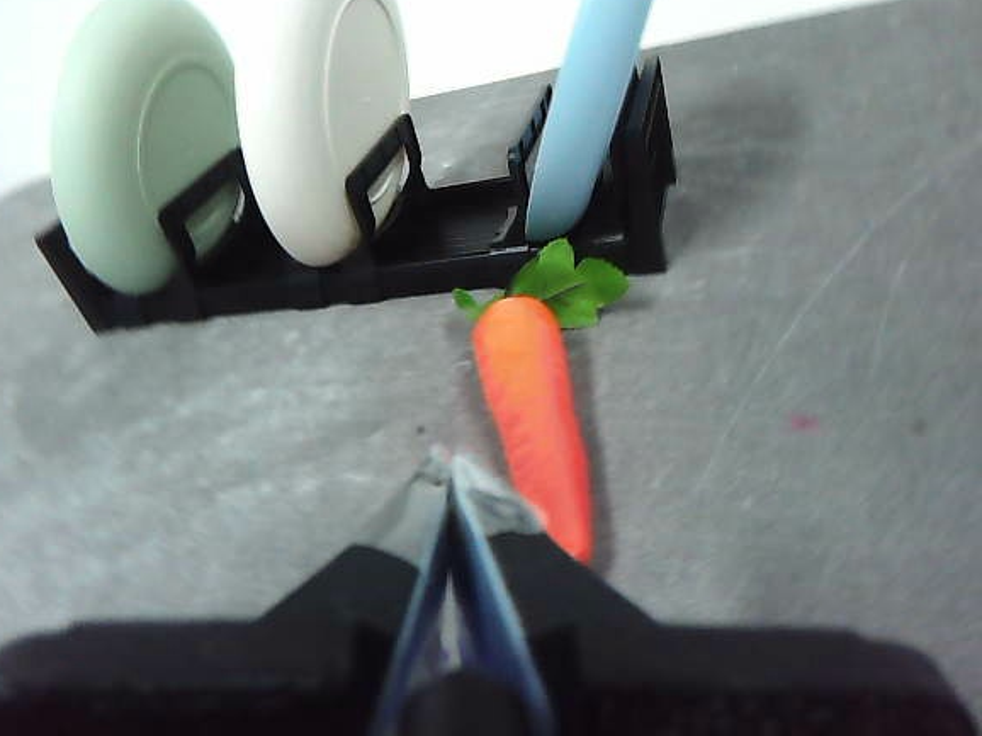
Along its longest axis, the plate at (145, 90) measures 6.5 inches.
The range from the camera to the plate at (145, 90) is 17.2 inches.
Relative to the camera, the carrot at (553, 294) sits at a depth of 14.7 inches.
